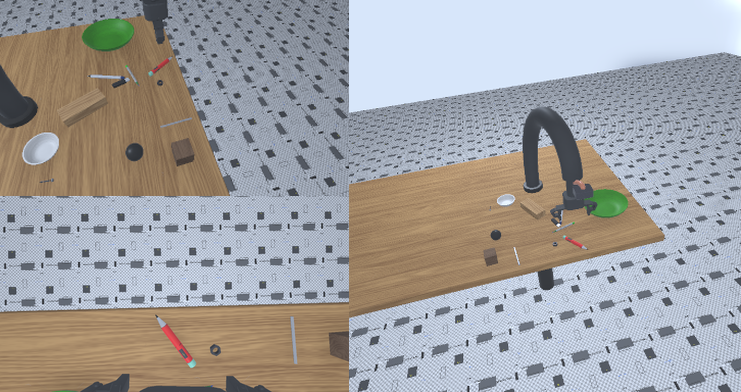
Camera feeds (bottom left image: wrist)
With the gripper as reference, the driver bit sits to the right.
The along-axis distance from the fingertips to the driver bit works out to 12 cm.
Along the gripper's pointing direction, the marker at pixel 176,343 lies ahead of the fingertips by 11 cm.
